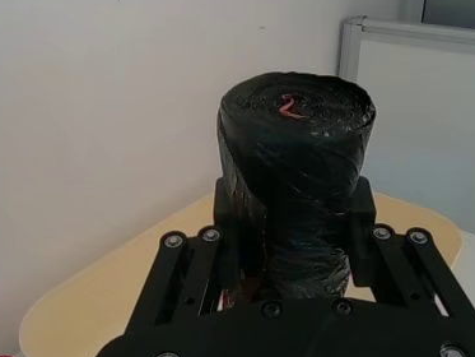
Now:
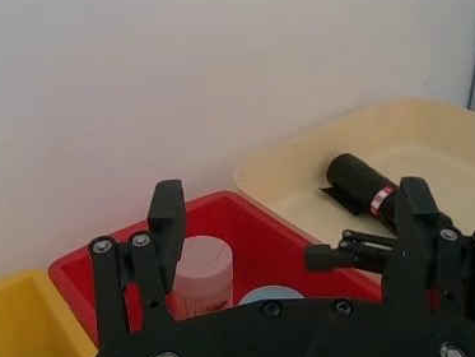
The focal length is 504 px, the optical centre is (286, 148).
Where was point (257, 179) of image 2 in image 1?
[64, 302]
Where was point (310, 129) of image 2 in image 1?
[139, 218]
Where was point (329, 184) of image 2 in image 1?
hidden
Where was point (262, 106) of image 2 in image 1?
[64, 203]
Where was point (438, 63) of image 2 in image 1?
hidden
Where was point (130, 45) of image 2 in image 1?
out of view
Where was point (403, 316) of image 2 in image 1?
on the gripper
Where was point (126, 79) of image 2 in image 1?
out of view
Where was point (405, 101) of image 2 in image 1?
hidden
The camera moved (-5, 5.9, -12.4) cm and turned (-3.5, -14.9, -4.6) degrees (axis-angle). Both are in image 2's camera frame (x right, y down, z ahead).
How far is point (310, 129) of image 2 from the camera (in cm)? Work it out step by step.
Same point in image 1: (139, 218)
Lens distortion: small
Corrected for the turn = (139, 218) rotated by (3.5, 14.9, 4.6) degrees = (271, 178)
Shift in y = 178 - 129 = 49 px
Pixels from centre = 178 - 148 = 30 px
Depth = (focal length · move down - pixels from centre · move ahead) / shift = (504 · 5.9 - 30 · (-12.4)) / 49 = (2973.6 - (-372)) / 49 = 3345.6 / 49 = 68.3 cm
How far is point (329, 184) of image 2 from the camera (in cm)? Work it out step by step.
Same point in image 1: hidden, so can't triangulate
Depth by eye ≈ 69.3 cm
